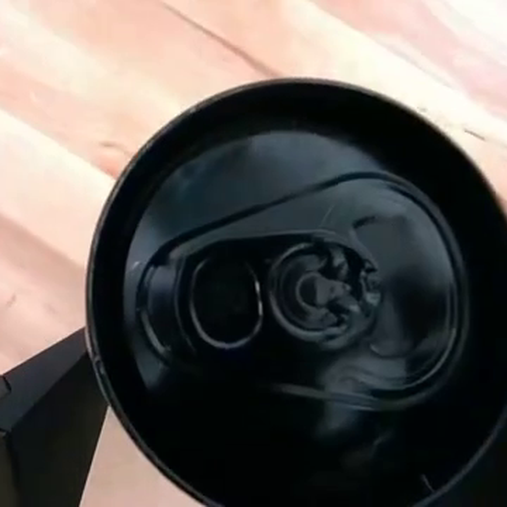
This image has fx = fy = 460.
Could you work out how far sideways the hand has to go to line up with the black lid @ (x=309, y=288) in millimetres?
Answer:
right 9 mm
